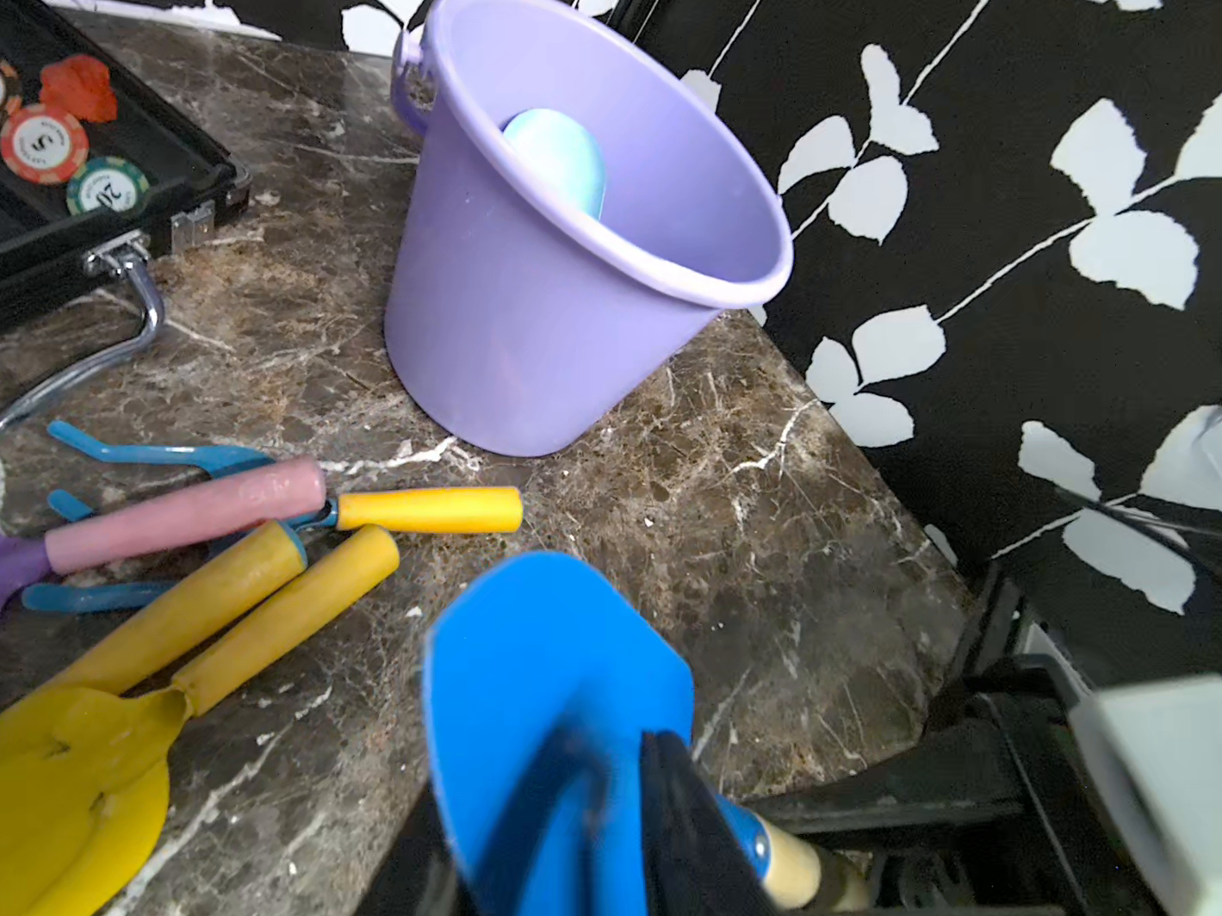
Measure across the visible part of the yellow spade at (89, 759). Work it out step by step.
Physical size ≈ 6.3 cm
Edge pixels: (38, 691), (154, 845)
Size in pixels = sqrt((154 - 38)^2 + (845 - 691)^2) = 193 px
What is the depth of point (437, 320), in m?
0.309
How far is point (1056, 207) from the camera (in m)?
0.519
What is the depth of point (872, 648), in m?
0.453
